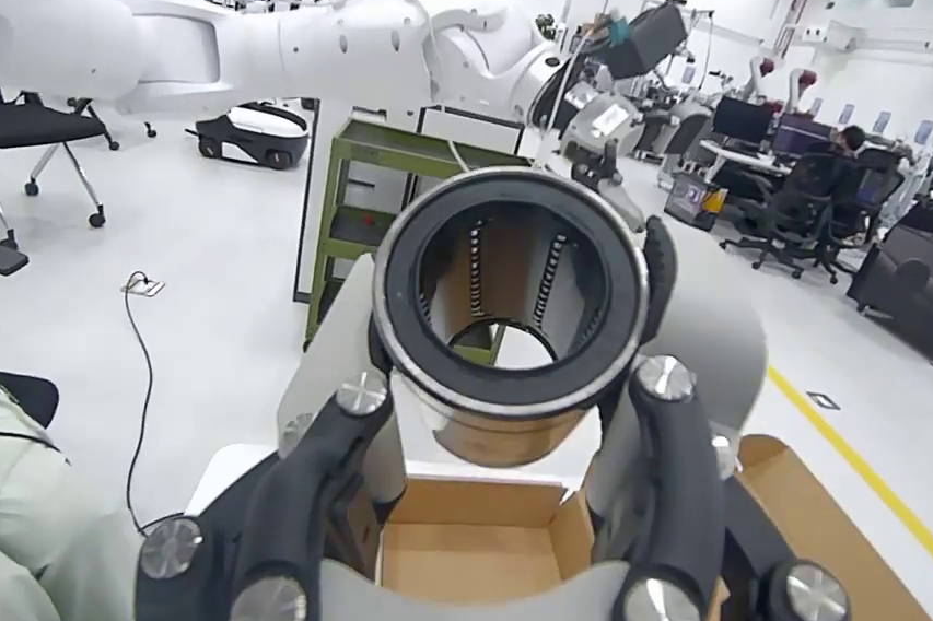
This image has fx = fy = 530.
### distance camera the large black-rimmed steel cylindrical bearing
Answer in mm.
117

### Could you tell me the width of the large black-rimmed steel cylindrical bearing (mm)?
49

